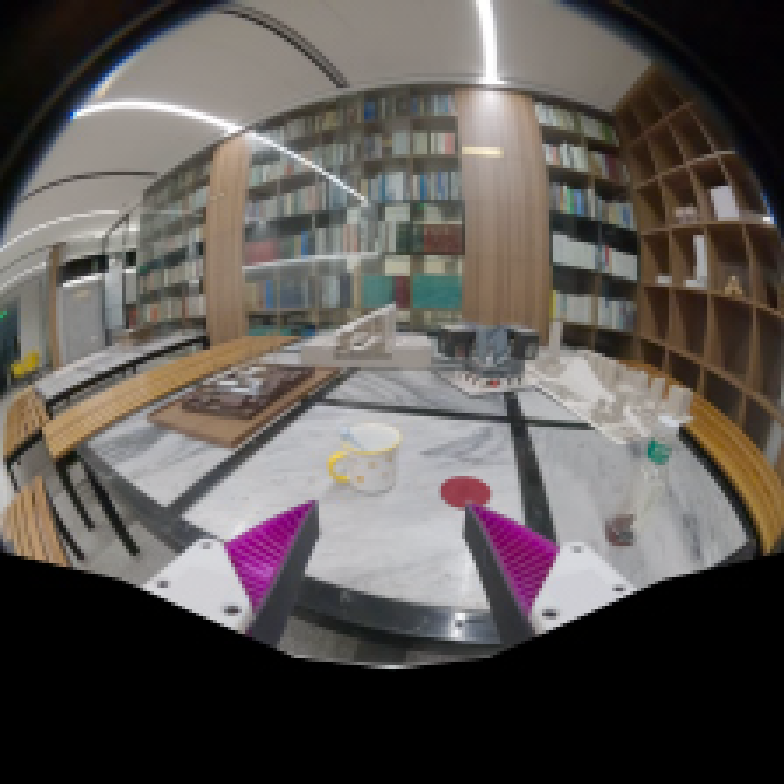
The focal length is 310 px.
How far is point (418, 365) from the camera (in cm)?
120.7
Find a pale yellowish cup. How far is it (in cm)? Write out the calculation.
Pixel: (362, 456)
Edge pixels: (339, 452), (397, 462)
Size in the image = sqrt((397 - 339)^2 + (462 - 452)^2) = 59 px
Physical size: about 9.6 cm
Distance from the camera = focal length * physical size / size in the image = 310 * 9.6 / 59 = 50.4 cm
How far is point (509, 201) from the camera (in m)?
2.037
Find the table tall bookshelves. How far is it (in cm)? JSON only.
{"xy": [369, 218], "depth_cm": 238.7}
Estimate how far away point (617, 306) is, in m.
2.093
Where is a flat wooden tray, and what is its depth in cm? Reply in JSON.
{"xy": [246, 397], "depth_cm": 77.3}
